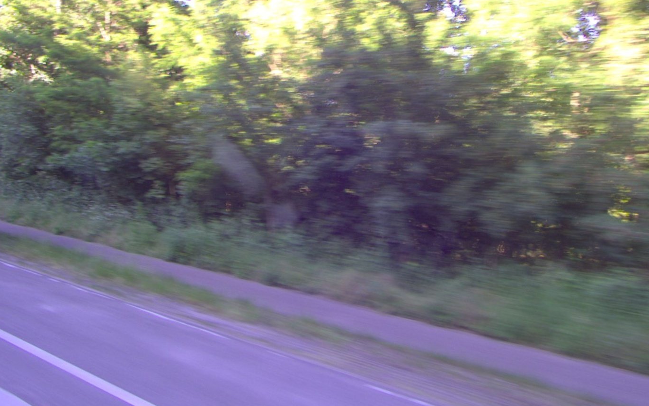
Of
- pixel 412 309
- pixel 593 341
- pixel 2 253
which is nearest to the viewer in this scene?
pixel 593 341

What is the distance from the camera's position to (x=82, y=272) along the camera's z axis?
9.04 metres

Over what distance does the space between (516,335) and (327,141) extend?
501cm

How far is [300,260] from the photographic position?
10.6 metres

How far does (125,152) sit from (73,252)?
13.8 feet

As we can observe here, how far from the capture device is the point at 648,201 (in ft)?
29.5

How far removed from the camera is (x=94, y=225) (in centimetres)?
1489

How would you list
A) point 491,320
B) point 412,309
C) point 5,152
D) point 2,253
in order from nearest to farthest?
point 491,320
point 412,309
point 2,253
point 5,152

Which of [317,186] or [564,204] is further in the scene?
[317,186]

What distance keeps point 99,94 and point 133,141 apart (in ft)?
6.71

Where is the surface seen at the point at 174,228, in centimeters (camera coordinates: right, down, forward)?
(-416, 68, 1317)

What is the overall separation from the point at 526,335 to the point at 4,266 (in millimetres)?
9156

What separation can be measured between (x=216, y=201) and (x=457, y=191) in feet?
24.2

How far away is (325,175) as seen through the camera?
36.2ft

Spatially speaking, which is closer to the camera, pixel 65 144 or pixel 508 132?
pixel 508 132

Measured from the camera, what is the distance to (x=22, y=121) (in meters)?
18.8

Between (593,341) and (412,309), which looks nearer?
(593,341)

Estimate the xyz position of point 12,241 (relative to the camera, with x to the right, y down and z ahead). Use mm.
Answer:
(-8121, 969, 12420)

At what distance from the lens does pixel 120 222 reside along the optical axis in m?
14.4

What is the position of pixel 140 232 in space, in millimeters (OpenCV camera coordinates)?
(-5208, 818, 13413)

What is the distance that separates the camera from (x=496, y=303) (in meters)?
8.62

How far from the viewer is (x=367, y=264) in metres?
10.1

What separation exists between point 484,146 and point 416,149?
5.20 feet
